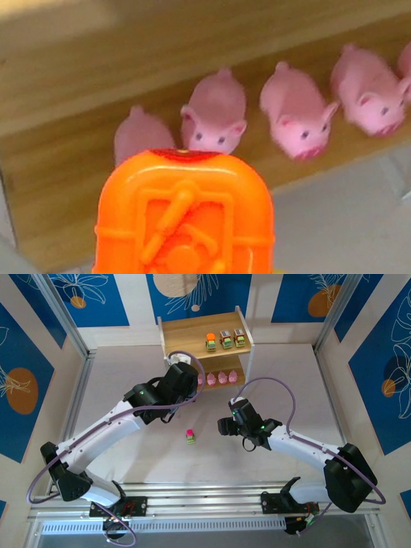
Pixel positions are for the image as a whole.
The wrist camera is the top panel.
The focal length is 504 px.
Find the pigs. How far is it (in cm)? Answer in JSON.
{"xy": [301, 109], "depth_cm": 25.3}
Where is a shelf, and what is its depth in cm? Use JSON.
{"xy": [53, 109], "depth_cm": 27.9}
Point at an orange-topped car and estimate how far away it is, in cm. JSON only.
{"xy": [183, 269], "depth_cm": 6.6}
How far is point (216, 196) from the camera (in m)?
0.067
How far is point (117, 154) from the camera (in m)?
0.247
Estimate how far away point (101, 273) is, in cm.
6.8
